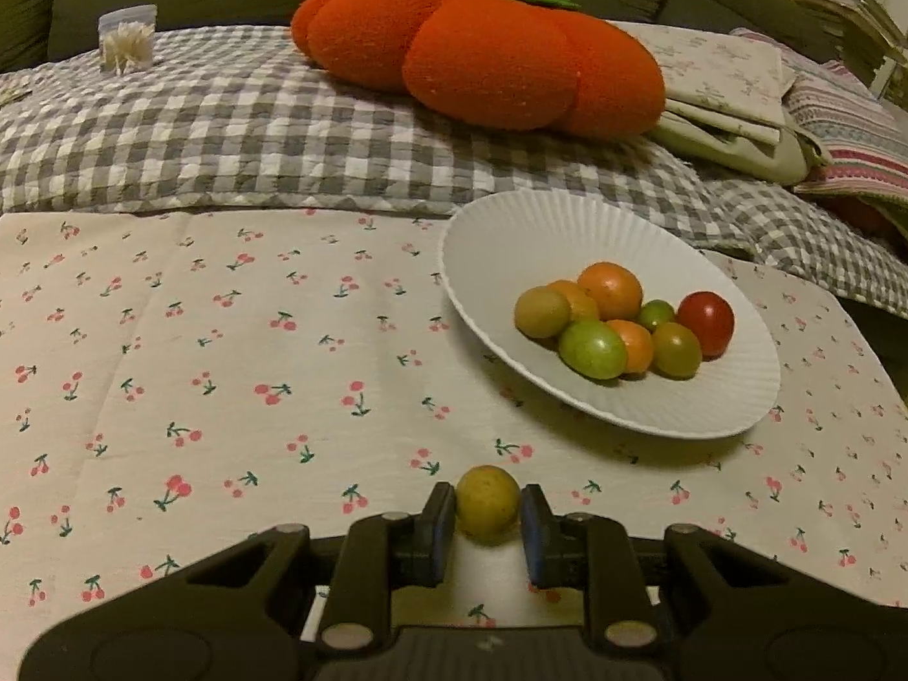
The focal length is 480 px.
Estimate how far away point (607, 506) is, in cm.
21.1
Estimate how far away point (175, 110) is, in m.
0.266
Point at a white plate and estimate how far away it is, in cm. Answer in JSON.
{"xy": [511, 242], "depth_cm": 29.4}
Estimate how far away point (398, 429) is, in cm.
20.9
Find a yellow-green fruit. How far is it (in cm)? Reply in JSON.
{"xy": [486, 493], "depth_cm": 15.5}
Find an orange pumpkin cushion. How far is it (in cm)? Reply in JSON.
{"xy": [493, 61], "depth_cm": 28.2}
